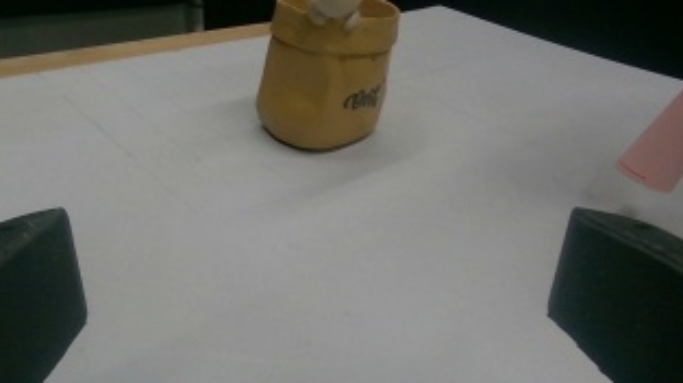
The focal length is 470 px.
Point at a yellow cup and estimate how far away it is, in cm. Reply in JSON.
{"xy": [327, 62], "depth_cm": 26.2}
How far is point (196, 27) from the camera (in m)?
1.711
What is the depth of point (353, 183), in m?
0.275
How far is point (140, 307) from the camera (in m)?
0.188
